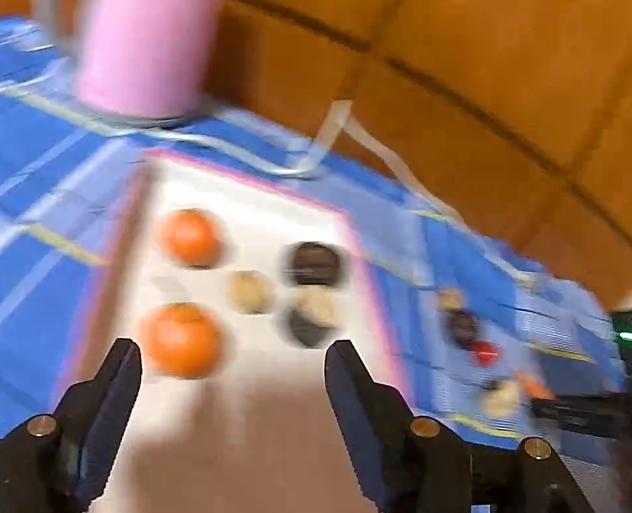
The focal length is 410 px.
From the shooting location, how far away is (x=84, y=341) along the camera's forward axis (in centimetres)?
16.2

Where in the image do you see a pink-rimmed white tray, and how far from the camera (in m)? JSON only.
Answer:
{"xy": [268, 446], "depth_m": 0.202}

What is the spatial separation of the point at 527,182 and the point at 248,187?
487 millimetres

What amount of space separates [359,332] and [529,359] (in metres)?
0.270

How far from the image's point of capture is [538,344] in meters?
0.467

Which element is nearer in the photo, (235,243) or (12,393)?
(12,393)

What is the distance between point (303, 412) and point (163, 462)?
0.297ft

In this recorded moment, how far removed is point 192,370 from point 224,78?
0.459 meters

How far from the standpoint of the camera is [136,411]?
6.99 inches

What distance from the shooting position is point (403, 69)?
513 mm

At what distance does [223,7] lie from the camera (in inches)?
18.29

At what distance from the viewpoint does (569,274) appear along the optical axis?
0.692 meters

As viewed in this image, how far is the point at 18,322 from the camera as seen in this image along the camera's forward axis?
0.575 feet

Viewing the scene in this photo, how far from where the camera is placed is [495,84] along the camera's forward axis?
51.0 centimetres

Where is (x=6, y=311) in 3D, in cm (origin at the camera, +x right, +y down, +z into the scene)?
(-16.9, 3.4, 17.5)

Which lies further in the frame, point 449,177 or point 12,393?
point 449,177

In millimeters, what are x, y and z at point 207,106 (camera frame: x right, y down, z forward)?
(-136, -197, 488)

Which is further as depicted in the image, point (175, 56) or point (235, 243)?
point (175, 56)
